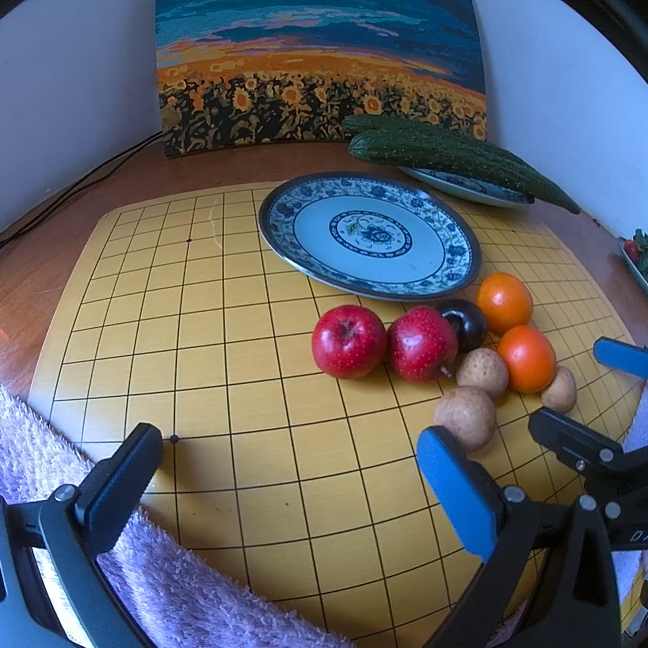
Input: Tell me whether the blue-patterned plate @ (367, 235) has to head closer to the camera or farther from the camera to reach the red apple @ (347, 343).
Output: Closer
Input: The yellow grid board @ (181, 325) doesn't move. Which way, right or left, does the blue-patterned plate @ (367, 235) need to travel in the image to reach it?
Output: Left
Input: The red apple doesn't move. Which way, right or left, does the yellow grid board @ (181, 325) need to travel in the image to reach it?
Output: Right
Input: Take the blue-patterned plate @ (367, 235) as the reference point: in the frame, is the red apple up or down from it?
Output: Down
Input: Is the red apple too wide for gripper fingers that max out at 6 centimeters? Yes or no?
Output: No
